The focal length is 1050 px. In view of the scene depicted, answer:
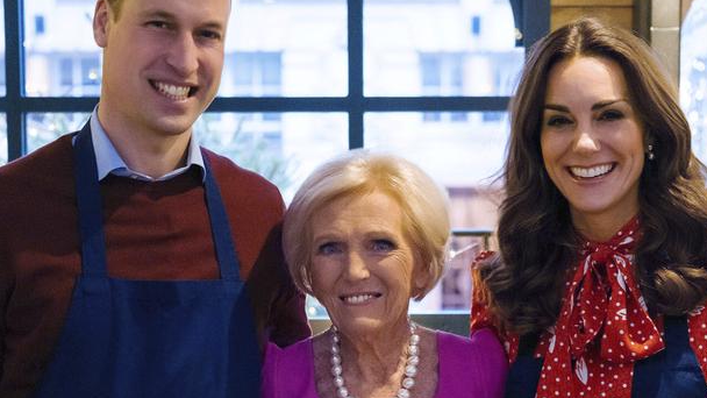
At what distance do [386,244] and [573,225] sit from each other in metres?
0.34

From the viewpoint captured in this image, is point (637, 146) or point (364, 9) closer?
point (637, 146)

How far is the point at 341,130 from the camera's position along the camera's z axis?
3.48m

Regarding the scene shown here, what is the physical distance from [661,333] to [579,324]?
12 centimetres

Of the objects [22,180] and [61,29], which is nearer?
[22,180]

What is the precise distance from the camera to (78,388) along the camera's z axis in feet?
4.89

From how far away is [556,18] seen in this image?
11.0 feet

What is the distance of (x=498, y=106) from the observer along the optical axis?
3.40 meters

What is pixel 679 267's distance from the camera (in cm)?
154

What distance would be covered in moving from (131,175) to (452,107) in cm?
199

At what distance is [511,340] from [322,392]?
32cm

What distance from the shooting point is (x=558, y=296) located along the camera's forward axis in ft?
5.30

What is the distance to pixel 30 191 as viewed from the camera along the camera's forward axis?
154 cm

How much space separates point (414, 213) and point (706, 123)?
2.08 m

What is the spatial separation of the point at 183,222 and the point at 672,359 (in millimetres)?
754

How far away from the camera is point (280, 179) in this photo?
3522 millimetres

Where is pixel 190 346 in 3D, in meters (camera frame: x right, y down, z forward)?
(-0.24, 0.21, 1.51)

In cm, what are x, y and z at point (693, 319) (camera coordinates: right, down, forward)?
(50, 18, 154)

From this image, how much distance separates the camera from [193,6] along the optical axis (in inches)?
60.8

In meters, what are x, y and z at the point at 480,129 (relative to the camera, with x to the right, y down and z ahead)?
(0.43, -0.23, 3.52)
